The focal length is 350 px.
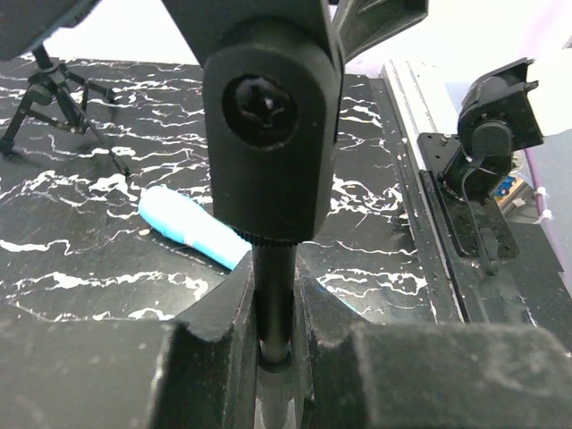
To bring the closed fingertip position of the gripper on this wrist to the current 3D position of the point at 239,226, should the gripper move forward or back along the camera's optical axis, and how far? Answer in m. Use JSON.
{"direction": "back", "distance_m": 0.076}

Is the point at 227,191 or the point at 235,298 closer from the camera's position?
the point at 227,191

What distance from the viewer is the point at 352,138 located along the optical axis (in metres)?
0.485

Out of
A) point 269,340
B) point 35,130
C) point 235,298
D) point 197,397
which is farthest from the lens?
point 35,130

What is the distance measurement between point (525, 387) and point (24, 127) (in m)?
0.565

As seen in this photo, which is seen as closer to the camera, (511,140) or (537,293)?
(511,140)

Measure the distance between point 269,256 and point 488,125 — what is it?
12.92 inches

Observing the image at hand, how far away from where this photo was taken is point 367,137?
1.604ft

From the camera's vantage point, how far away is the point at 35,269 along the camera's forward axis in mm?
337

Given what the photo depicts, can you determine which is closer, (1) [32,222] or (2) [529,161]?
(1) [32,222]

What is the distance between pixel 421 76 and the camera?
59.4 centimetres

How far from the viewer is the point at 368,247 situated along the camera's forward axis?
15.01 inches

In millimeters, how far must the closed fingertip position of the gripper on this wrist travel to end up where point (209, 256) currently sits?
206

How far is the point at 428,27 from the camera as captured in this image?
565 millimetres

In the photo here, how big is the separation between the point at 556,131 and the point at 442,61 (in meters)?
0.352

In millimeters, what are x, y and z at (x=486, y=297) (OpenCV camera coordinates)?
(214, 82, 359)

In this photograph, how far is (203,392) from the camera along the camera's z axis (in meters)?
0.050

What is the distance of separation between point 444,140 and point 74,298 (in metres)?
0.488

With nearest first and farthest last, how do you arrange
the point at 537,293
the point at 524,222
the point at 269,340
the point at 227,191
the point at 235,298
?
the point at 227,191
the point at 235,298
the point at 269,340
the point at 537,293
the point at 524,222

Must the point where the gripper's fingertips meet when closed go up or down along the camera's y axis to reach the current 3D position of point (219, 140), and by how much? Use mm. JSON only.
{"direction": "up", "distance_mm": 32}

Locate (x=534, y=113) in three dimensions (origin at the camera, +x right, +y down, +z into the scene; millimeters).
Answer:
(232, -95, 316)

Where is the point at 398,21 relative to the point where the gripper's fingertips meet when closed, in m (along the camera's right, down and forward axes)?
(0.080, -0.146, 0.077)

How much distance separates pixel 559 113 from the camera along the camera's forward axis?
308 mm

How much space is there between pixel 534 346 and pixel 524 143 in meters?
0.381

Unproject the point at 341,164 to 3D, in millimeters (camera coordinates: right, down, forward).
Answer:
(81, -68, 453)

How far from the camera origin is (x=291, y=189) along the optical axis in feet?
0.210

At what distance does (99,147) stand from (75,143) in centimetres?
3.2
